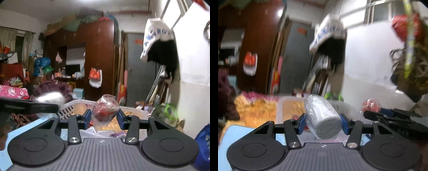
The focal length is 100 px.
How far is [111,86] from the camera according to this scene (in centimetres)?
239.7

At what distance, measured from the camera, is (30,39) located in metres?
2.592

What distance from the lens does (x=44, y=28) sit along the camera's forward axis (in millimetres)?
2976

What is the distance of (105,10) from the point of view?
96.45 inches

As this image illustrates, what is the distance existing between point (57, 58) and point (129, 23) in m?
2.572

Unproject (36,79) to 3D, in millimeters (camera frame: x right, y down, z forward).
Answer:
(-2200, -273, 2644)

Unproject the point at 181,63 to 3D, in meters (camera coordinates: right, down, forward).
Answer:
(0.848, -0.271, 0.795)

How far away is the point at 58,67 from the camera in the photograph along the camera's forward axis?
9.883 feet

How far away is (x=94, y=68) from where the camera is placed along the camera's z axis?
246.2 cm

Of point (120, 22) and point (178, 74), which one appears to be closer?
point (178, 74)

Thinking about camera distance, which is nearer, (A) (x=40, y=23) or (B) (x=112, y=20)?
(B) (x=112, y=20)

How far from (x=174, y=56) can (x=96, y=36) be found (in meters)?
1.997

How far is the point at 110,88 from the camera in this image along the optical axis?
2405 millimetres

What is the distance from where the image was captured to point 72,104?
0.369m

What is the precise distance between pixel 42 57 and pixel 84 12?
6.611 feet

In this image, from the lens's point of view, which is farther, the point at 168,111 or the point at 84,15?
the point at 84,15

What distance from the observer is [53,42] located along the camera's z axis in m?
2.803

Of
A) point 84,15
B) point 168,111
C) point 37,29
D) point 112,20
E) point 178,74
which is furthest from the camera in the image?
point 37,29

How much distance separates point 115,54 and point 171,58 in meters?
1.615

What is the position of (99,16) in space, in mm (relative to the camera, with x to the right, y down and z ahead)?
(-126, -2053, 2284)

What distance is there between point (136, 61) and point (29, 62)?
3638 mm

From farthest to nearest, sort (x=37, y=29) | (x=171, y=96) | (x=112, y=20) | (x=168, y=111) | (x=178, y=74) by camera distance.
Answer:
(x=37, y=29) > (x=112, y=20) > (x=171, y=96) > (x=178, y=74) > (x=168, y=111)

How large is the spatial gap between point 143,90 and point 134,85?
289mm
